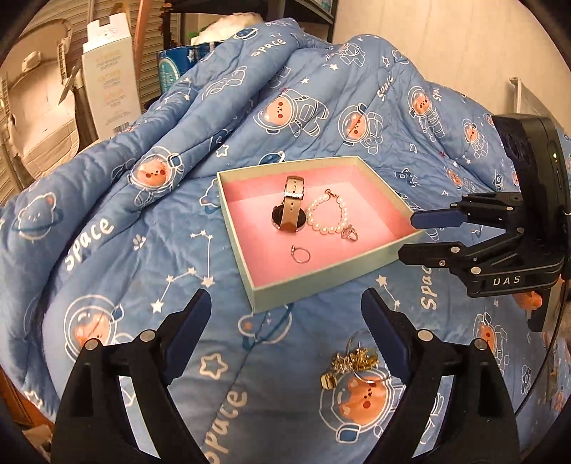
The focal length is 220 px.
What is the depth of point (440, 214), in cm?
16.9
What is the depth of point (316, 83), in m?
0.278
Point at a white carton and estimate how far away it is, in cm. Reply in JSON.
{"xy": [116, 116], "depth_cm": 32.0}
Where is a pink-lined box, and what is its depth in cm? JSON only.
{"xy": [272, 250], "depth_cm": 22.6}
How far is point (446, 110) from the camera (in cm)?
36.9
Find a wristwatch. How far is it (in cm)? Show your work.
Position in the image: (288, 216)
Edge pixels: (288, 176), (288, 231)
Span in the image = 231 − 176 = 55 px
Physical span ≈ 5.9 cm
Distance = focal length × physical span ÷ span in the image = 220 × 5.9 ÷ 55 = 23.6 cm
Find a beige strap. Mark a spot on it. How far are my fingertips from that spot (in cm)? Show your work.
Where the fingertips would meet: pixel (284, 287), depth ≈ 13.1 cm
Beige strap: pixel (294, 186), depth ≈ 21.1 cm
Forward = object depth − fingertip depth = 21.1 − 13.1 = 8.0 cm
Right of the fingertips ≈ 1.0 cm
Down from the fingertips ≈ -7.8 cm
Total distance = √(forward² + right² + down²) = √(8.0² + 1.0² + (-7.8)²) = 11.2 cm
